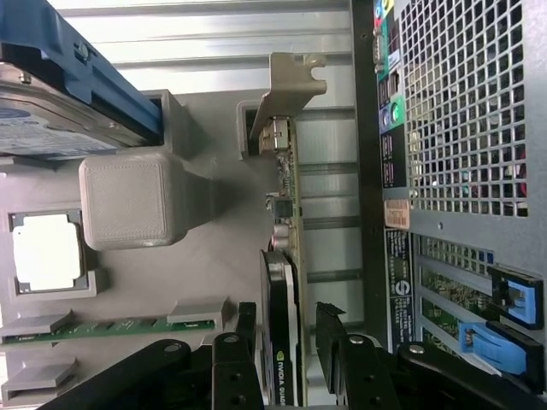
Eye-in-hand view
the surface at (245,220) to the surface at (298,202) straight line: 9.8cm
the surface at (245,220) depth (from camera): 24.4cm
lens-to-surface at (509,359) distance: 11.1cm
